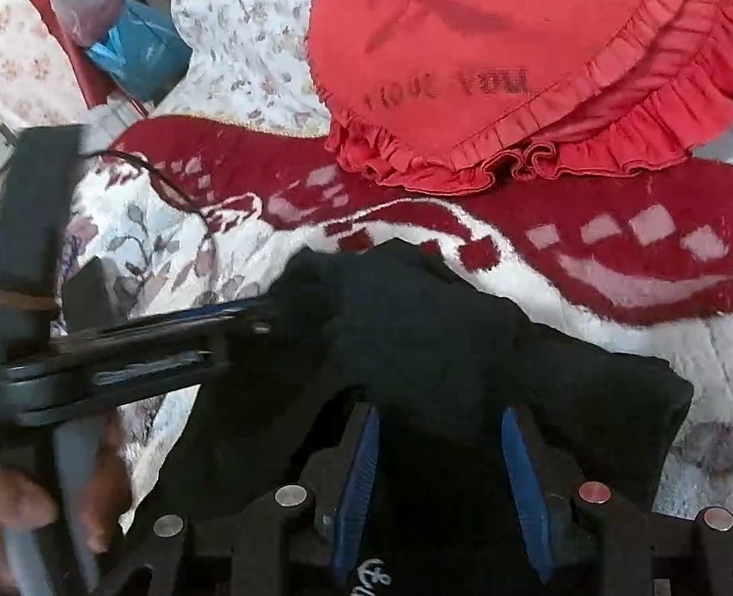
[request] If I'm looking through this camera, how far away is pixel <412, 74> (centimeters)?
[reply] 26.0 cm
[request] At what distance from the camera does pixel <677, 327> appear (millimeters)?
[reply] 130 mm
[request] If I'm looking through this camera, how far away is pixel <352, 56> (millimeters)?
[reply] 298 mm
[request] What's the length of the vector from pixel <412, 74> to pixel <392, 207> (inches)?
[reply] 3.8 in
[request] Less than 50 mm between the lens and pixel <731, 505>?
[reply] No
